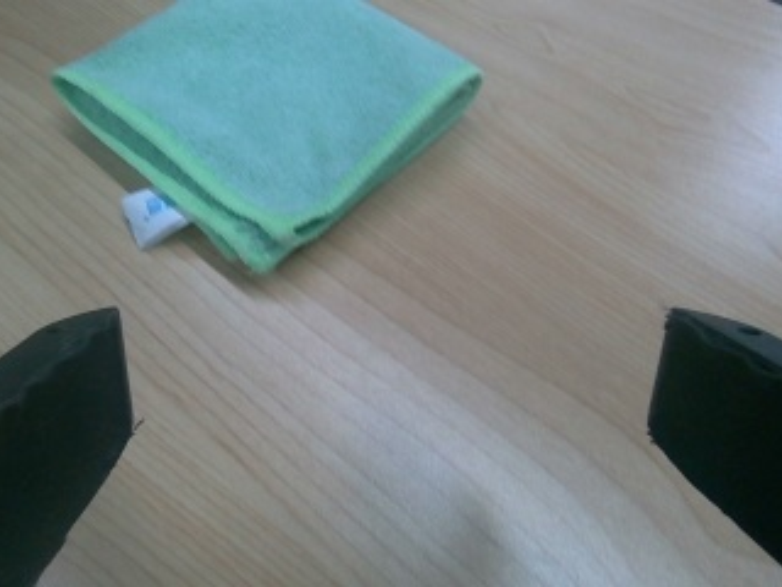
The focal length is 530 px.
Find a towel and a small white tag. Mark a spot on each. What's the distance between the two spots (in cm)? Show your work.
Towel: at (267, 103), depth ≈ 19.9 cm
Small white tag: at (157, 221), depth ≈ 18.6 cm
Offset in the image plane ≈ 5.9 cm
Depth offset = 19.9 - 18.6 = 1.3 cm
Distance = √(offset in the image plane² + depth offset²) = √(5.9² + 1.3²) = 6.0 cm
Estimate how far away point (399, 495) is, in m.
0.150
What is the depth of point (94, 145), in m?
0.220
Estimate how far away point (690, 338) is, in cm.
7.7
